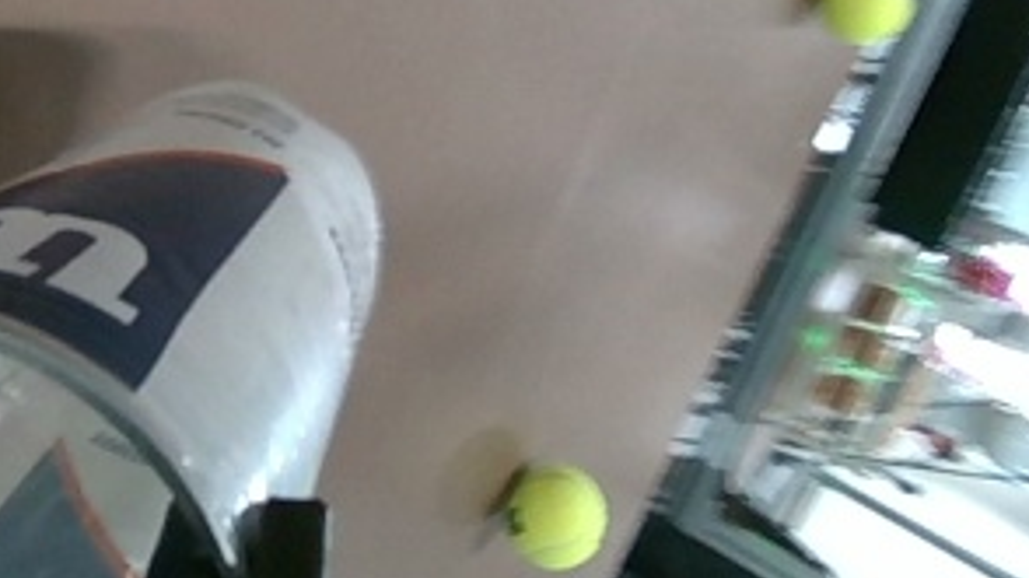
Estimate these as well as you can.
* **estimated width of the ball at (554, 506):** 6.7 cm.
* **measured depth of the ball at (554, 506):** 90.4 cm.
